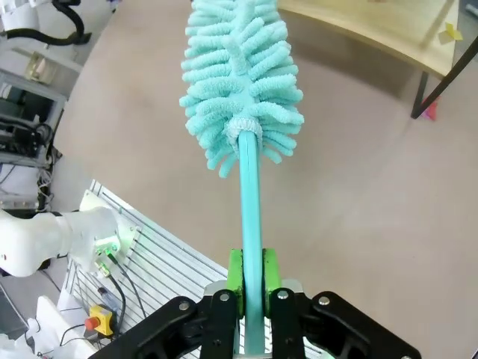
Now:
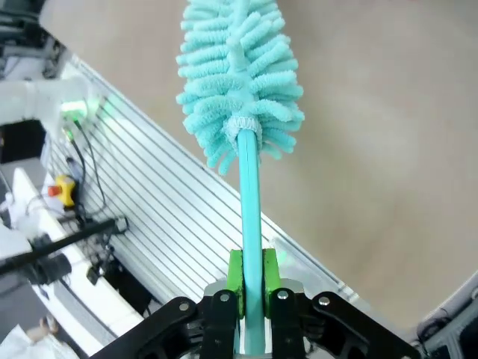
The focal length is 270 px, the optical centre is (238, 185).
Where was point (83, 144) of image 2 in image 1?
[118, 277]
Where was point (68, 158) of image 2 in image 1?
[99, 289]
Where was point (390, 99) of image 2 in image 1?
[426, 216]
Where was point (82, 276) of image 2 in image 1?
out of view
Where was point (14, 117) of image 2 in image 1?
[49, 256]
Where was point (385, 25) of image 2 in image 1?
[415, 155]
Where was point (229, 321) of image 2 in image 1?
on the gripper
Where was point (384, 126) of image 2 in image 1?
[423, 238]
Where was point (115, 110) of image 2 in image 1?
[153, 244]
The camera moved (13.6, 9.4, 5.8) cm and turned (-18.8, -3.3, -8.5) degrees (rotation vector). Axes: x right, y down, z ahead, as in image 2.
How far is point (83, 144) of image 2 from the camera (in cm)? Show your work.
In image 1: (118, 277)
Lens distortion: too large to triangulate
Depth by eye ~ 70.7 cm
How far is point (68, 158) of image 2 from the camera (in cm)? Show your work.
In image 1: (99, 289)
Lens distortion: too large to triangulate
Depth by eye ~ 75.0 cm
